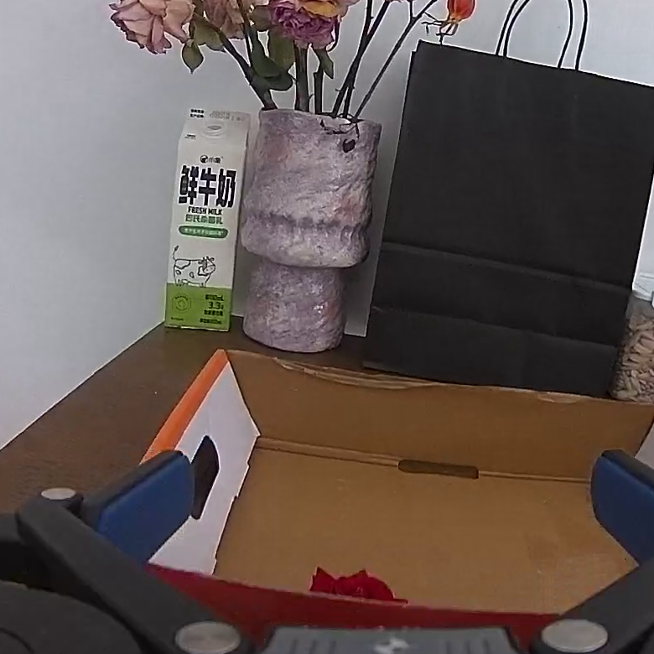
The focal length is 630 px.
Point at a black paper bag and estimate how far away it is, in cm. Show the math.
Location: (521, 165)
Opposite edges: (392, 185), (642, 227)
Span in pixels = √((642 - 392)² + (227 - 185)²) = 254 px
Actual span ≈ 24.8 cm
Depth = focal length × actual span / span in pixels = 630 × 24.8 / 254 = 61.5 cm
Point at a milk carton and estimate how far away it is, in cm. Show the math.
Location: (205, 222)
Opposite edges: (195, 327), (216, 111)
Span in pixels = √((216 - 195)² + (327 - 111)²) = 217 px
Actual span ≈ 23.2 cm
Depth = focal length × actual span / span in pixels = 630 × 23.2 / 217 = 67.4 cm
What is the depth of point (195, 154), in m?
0.607
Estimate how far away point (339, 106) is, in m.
0.576
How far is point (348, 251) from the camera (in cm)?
61.7
